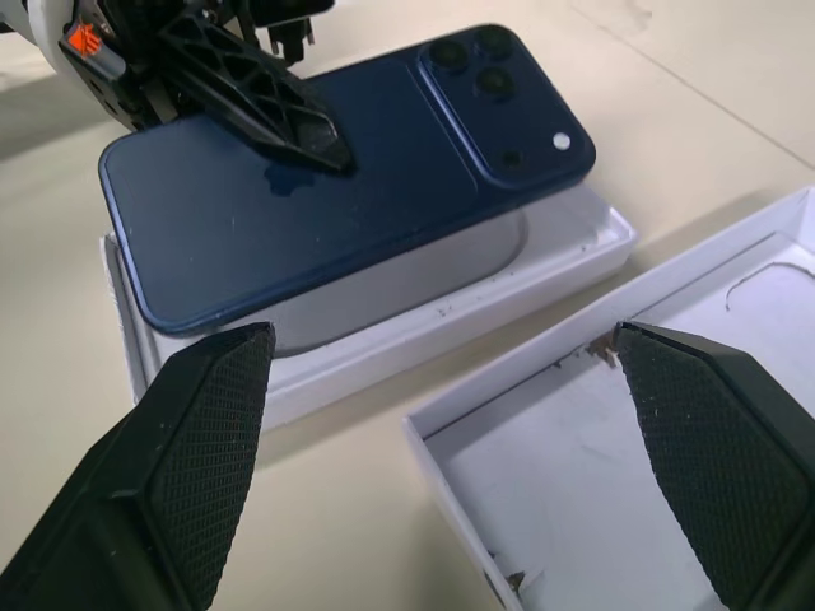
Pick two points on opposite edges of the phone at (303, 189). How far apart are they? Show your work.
Physical size: about 16.9 cm
Edges: (122, 247), (567, 106)
Size in the image = sqrt((567 - 122)^2 + (247 - 106)^2) = 467 px
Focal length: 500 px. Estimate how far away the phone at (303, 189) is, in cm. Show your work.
Depth = focal length * physical size / size in the image = 500 * 16.9 / 467 = 18.1 cm
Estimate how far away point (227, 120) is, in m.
0.167
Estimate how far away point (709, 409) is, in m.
0.071
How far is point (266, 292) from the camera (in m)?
0.156
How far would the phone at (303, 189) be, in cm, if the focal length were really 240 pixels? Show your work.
Depth = focal length * physical size / size in the image = 240 * 16.9 / 467 = 8.7 cm
